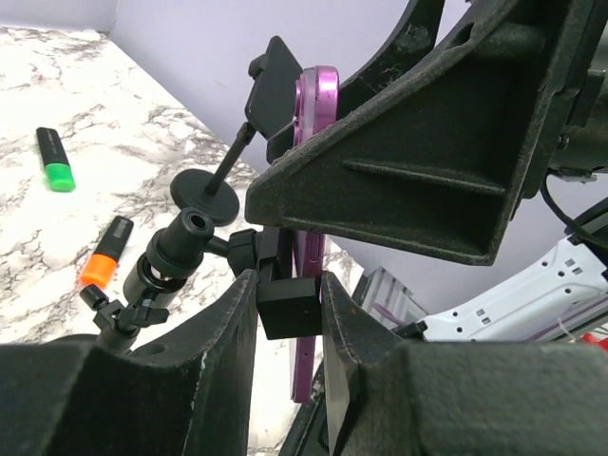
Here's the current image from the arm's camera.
<question>If this photo were rotated 90 degrees counterclockwise, would the green marker located at (58, 170) end up above or below the phone located at (317, 85)?</question>
<answer>Below.</answer>
<question>If the phone located at (317, 85) were picked up and set down right beside the green marker located at (58, 170), would it have moved mostly away from the camera or toward the camera?</question>
<answer>Away from the camera.</answer>
<question>Loading items starting from the right side of the image, is the phone located at (317, 85) loaded before or after the orange highlighter located at (98, 273)?</question>
<answer>Before.</answer>
<question>As the camera sees it, are both 'the gripper isn't right of the orange highlighter located at (98, 273)' and 'the orange highlighter located at (98, 273) isn't left of the gripper' true?</question>
<answer>No.</answer>
<question>If the camera had to face away from the green marker located at (58, 170), which way would it rotate, right or left?</question>
<answer>Right.</answer>
